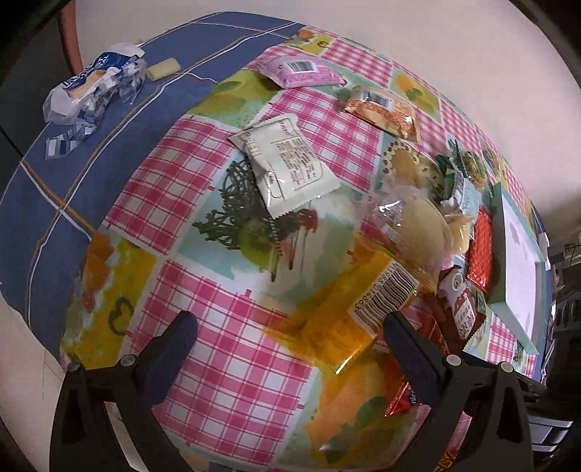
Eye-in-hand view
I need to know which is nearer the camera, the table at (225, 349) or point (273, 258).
table at (225, 349)
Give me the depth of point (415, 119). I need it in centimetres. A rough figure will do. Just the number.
20
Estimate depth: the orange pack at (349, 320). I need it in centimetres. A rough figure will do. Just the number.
11
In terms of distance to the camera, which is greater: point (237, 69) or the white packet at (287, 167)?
point (237, 69)
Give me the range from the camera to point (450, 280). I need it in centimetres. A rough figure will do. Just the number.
16
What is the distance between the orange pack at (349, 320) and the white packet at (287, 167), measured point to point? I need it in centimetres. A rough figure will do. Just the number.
11
